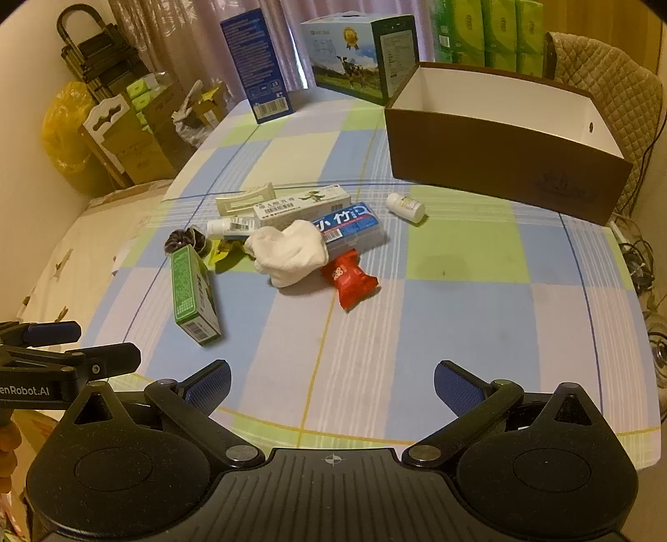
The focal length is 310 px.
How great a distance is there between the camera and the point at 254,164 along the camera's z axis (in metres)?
0.56

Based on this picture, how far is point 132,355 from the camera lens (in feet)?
0.53

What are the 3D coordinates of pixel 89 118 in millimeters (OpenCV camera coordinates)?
(-1180, -824, 995)

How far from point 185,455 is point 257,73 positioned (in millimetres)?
727

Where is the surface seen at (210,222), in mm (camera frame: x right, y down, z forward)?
(-163, -88, 388)

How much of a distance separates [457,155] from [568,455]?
0.40 meters

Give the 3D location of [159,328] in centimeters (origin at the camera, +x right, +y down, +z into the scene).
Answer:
(-23.5, 5.4, 37.3)

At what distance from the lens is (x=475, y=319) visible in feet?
0.97

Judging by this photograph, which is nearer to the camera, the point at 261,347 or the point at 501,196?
the point at 261,347

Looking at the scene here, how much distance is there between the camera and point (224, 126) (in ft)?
2.32

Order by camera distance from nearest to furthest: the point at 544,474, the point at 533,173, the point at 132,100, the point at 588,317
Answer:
the point at 544,474
the point at 588,317
the point at 533,173
the point at 132,100

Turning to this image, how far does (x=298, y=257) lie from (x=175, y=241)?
0.22 meters

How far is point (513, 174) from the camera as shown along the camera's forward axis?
341 millimetres

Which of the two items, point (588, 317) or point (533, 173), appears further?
point (533, 173)

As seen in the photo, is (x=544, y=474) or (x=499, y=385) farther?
(x=499, y=385)

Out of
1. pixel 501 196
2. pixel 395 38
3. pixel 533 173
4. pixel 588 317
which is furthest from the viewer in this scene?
pixel 395 38

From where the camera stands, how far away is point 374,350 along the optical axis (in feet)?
0.99

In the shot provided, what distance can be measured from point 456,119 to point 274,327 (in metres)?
0.33

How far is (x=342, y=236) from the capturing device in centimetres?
35.7

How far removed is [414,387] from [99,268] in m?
1.22

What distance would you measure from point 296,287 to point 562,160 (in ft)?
1.22

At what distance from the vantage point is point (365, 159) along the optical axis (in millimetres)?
490

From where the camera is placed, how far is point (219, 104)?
1.07 metres
